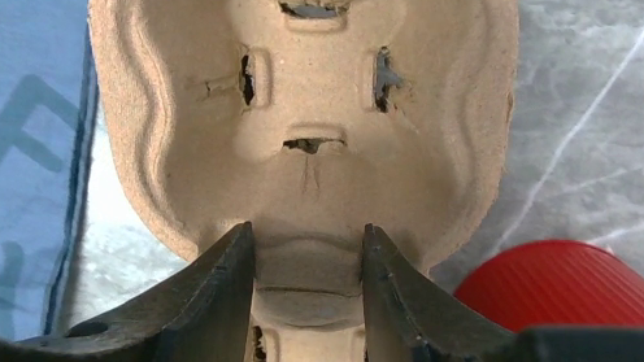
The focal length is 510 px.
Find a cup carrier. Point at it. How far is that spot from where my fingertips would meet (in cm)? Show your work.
Where the fingertips would meet: at (306, 238), depth ≈ 14.9 cm
Cup carrier: at (303, 61), depth ≈ 16.7 cm
Forward = object depth - fingertip depth = 16.7 - 14.9 = 1.8 cm
Right of the fingertips ≈ -0.2 cm
Down from the fingertips ≈ -5.6 cm
Distance = sqrt(forward^2 + right^2 + down^2) = sqrt(1.8^2 + (-0.2)^2 + (-5.6)^2) = 5.9 cm
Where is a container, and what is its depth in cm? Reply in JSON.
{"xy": [575, 284], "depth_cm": 20.4}
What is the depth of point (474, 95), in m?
0.128
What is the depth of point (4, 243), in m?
0.231
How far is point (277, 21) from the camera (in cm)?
16.1
